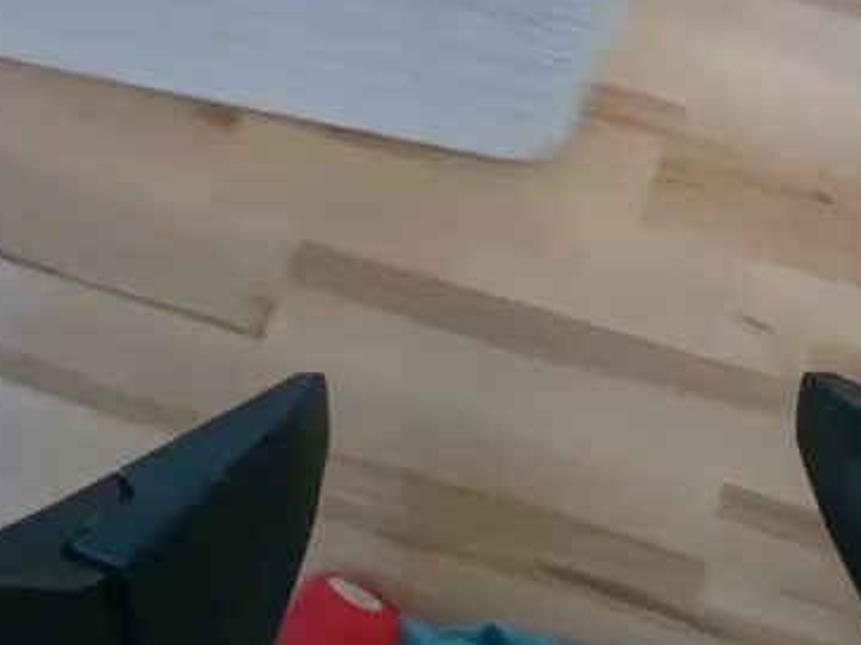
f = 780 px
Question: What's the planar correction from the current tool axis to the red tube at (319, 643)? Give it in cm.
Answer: Left: 7.3 centimetres, down: 14.2 centimetres.

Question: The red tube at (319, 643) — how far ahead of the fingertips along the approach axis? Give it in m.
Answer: 0.098 metres.

